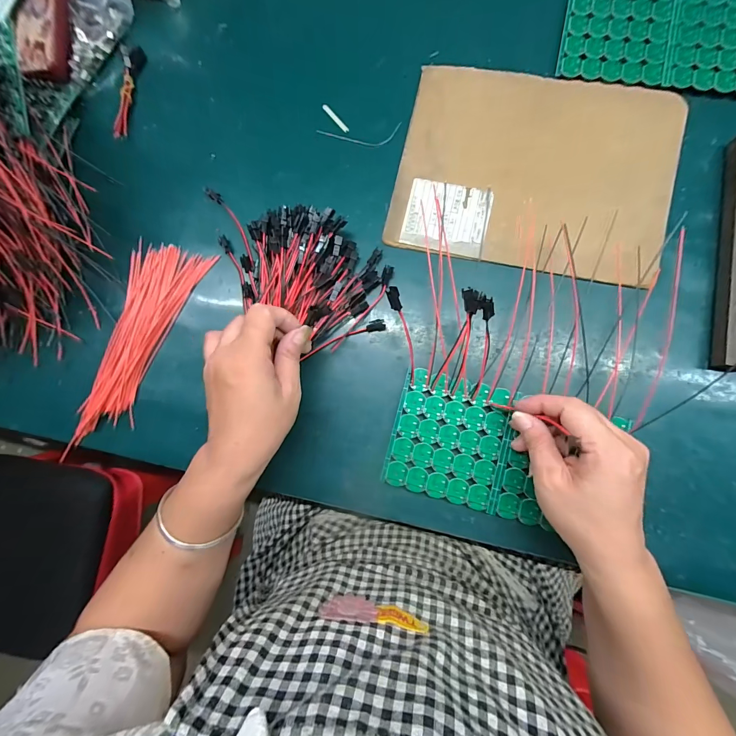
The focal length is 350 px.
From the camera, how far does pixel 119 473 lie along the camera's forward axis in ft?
2.084

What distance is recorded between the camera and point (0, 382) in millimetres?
369

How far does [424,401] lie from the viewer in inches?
12.54

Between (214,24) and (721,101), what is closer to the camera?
(721,101)

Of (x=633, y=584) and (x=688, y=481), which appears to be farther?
(x=688, y=481)

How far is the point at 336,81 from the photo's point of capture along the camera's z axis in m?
0.377

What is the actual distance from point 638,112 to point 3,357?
0.696m

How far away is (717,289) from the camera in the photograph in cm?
31.3

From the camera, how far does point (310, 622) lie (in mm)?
227

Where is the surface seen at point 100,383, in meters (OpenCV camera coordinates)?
(-0.269, 0.015, 0.347)

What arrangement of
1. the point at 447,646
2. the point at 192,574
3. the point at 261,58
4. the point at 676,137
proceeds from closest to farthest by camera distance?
1. the point at 447,646
2. the point at 192,574
3. the point at 676,137
4. the point at 261,58

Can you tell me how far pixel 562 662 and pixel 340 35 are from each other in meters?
0.716

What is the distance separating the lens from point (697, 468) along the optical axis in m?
0.301

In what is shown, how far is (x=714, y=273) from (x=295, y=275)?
0.388m

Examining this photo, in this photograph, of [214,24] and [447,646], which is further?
[214,24]

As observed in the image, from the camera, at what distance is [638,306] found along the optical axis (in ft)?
0.987

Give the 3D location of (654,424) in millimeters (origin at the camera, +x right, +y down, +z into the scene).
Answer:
(254, 50, 307)

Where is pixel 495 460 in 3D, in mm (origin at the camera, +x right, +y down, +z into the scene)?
(114, 82, 307)

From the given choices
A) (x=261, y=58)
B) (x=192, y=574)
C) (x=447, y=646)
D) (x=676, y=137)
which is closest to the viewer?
(x=447, y=646)

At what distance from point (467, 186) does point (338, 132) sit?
0.495ft

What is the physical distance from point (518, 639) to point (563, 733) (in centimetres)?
7.1

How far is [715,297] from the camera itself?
314mm

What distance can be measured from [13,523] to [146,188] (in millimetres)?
826
